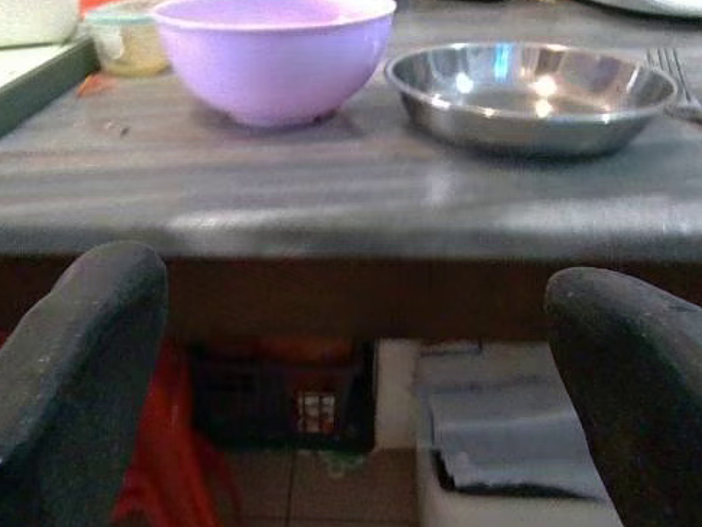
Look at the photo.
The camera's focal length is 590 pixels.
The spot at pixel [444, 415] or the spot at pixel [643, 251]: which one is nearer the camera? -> the spot at pixel [643, 251]
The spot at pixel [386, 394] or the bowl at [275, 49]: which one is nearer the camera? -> the bowl at [275, 49]
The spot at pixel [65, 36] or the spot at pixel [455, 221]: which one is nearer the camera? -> the spot at pixel [455, 221]
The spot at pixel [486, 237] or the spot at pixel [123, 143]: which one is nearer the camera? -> the spot at pixel [486, 237]
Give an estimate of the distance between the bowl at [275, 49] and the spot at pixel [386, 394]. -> 0.710 meters
